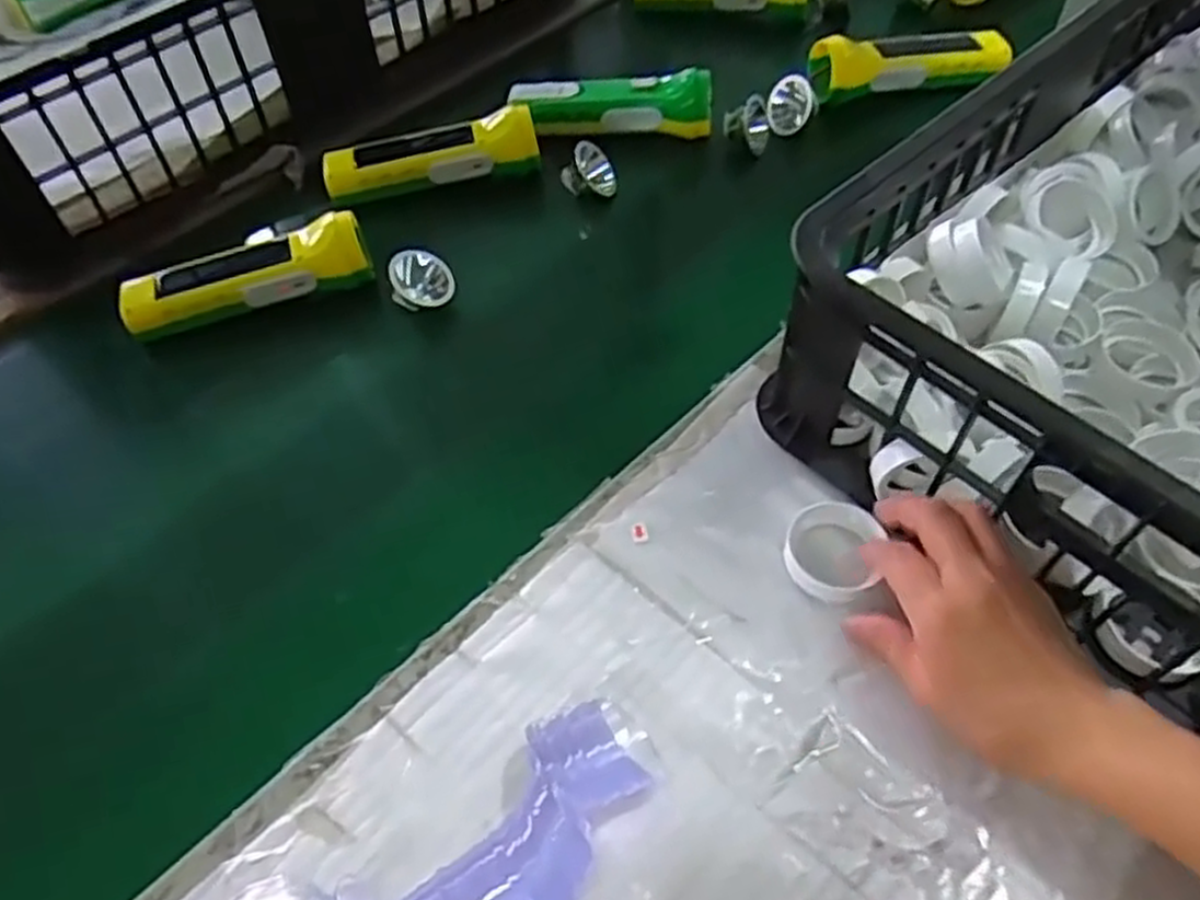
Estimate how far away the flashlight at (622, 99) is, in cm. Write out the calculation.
Endpoints: (507, 103), (712, 103)
Real span ≈ 16.5 cm
Span in pixels = 712 − 507 = 205 px
Focal length ≈ 860 px
Depth = focal length × real span ÷ span in pixels = 860 × 16.5 ÷ 205 = 69.2 cm
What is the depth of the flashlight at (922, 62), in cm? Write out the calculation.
Endpoints: (806, 72), (1013, 47)
Real span ≈ 17.2 cm
Span in pixels = √((1013 − 806)² + (72 − 47)²) = 209 px
Depth = focal length × real span ÷ span in pixels = 860 × 17.2 ÷ 209 = 70.8 cm
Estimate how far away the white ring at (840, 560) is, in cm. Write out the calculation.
Endpoints: (785, 537), (887, 537)
Real span ≈ 5.4 cm
Span in pixels = 887 − 785 = 102 px
Depth = focal length × real span ÷ span in pixels = 860 × 5.4 ÷ 102 = 45.5 cm
